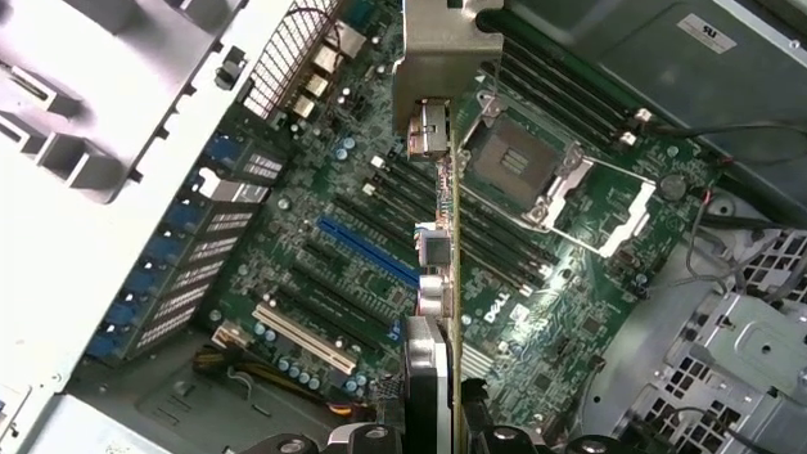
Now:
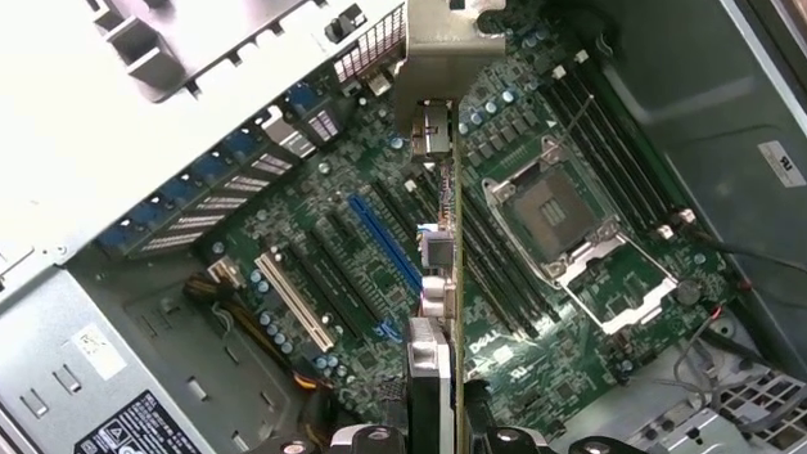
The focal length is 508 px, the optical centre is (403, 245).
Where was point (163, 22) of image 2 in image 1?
[86, 126]
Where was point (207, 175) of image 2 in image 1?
[167, 256]
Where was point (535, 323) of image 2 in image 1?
[537, 272]
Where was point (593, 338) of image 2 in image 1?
[599, 266]
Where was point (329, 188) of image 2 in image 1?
[296, 220]
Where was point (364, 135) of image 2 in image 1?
[309, 158]
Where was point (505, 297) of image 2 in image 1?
[500, 259]
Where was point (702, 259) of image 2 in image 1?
[675, 150]
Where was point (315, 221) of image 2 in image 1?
[294, 256]
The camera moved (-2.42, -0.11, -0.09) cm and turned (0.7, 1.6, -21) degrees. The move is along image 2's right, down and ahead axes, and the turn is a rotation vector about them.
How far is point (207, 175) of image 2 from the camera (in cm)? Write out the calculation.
Match in image 1: (167, 256)
Lens distortion: small
Corrected for the turn = (167, 256) rotated by (-0.7, -1.6, 21) degrees = (161, 173)
Shift in x = 161 - 207 = -46 px
Pixels from centre = 161 - 403 = -242 px
Depth = (focal length · move right - pixels from centre · move ahead) / shift = (508 · (-2.42) - (-242) · (-0.09)) / (-46) = (-1229.36 - 21.78) / (-46) = -1251.14 / (-46) = 27.2 cm
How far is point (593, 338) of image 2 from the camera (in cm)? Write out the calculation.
Match in image 1: (599, 266)
Lens distortion: small
Corrected for the turn = (599, 266) rotated by (-0.7, -1.6, 21) degrees = (562, 338)
Shift in x = 562 - 593 = -31 px
Pixels from centre = 562 - 403 = 159 px
Depth = (focal length · move right - pixels from centre · move ahead) / shift = (508 · (-2.42) - 159 · (-0.09)) / (-31) = (-1229.36 - (-14.31)) / (-31) = -1215.05 / (-31) = 39.2 cm
